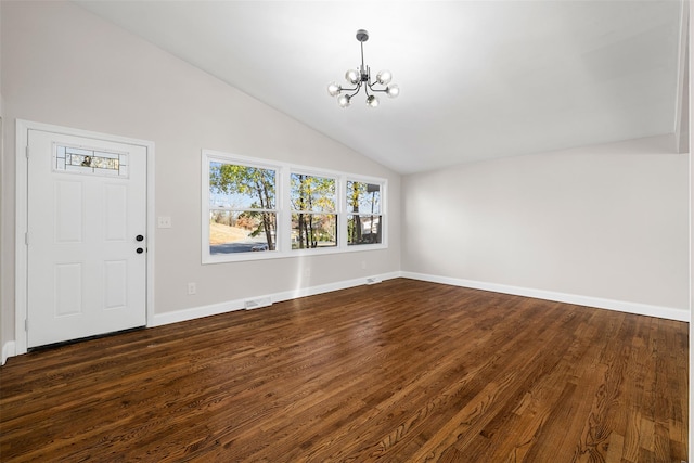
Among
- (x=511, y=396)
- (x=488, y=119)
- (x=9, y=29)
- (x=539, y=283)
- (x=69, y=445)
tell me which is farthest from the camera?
(x=539, y=283)

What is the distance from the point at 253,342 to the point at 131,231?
1.90 metres

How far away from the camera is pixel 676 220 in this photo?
12.2 ft

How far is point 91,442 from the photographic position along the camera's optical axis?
1.61m

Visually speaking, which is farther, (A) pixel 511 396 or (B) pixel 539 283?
(B) pixel 539 283

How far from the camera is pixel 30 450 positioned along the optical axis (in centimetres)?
155

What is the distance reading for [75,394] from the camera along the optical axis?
6.88 feet

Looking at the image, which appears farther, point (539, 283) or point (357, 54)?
point (539, 283)

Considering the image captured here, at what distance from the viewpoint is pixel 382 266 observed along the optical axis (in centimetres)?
636

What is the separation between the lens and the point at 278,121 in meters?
4.61

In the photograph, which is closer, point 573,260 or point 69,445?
point 69,445

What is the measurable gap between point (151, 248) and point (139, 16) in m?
2.49

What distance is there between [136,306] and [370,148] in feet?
14.1

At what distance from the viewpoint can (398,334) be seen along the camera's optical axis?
322cm

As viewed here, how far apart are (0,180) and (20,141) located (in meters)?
0.43

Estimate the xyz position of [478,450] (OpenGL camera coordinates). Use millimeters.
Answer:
(691, -1150, -1558)

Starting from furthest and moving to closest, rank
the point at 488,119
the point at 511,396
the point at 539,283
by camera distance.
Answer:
the point at 539,283, the point at 488,119, the point at 511,396

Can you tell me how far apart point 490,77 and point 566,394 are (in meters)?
3.04

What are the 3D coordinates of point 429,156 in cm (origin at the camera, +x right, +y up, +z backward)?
(155, 140, -554)

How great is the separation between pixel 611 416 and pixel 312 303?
11.3 ft

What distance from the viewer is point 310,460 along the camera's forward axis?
1.48 m

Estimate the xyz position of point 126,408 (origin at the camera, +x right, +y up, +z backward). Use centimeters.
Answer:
(-143, -114, -192)

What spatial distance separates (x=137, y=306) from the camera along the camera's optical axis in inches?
133
